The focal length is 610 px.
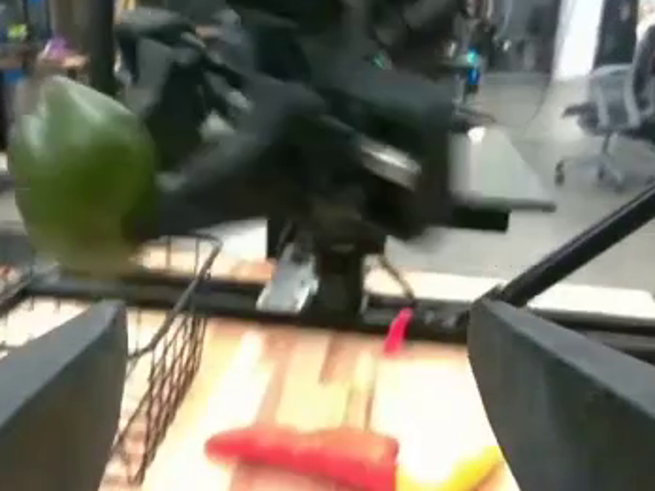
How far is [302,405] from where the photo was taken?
0.534 metres

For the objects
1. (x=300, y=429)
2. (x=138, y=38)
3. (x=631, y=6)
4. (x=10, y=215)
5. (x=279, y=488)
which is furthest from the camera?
(x=631, y=6)

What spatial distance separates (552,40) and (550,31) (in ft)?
0.226

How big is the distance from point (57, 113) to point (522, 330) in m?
0.167

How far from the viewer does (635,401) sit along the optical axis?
74 millimetres

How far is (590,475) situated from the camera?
0.082m

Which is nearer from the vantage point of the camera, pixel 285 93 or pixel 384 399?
pixel 285 93

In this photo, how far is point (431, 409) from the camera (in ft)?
1.782

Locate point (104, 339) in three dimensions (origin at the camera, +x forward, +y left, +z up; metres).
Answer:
(0.089, 0.034, -0.014)

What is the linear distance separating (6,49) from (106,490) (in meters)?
4.105

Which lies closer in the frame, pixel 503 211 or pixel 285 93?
pixel 285 93

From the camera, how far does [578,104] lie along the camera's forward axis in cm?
467.0

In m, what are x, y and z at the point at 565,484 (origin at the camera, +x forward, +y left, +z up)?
(0.086, -0.031, -0.031)

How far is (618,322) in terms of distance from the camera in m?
0.675

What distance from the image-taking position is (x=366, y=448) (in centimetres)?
43.9

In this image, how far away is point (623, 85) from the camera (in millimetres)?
4530

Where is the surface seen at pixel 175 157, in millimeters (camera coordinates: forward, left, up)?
(274, 70, 41)

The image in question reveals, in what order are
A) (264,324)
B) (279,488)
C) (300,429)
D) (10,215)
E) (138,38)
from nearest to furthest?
(138,38) < (279,488) < (300,429) < (264,324) < (10,215)

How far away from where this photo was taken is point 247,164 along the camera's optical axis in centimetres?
22.3

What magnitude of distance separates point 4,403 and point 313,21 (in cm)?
20.6

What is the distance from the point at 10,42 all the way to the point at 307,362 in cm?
404.2

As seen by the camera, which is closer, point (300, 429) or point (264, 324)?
point (300, 429)

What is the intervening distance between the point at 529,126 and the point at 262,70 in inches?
189.73
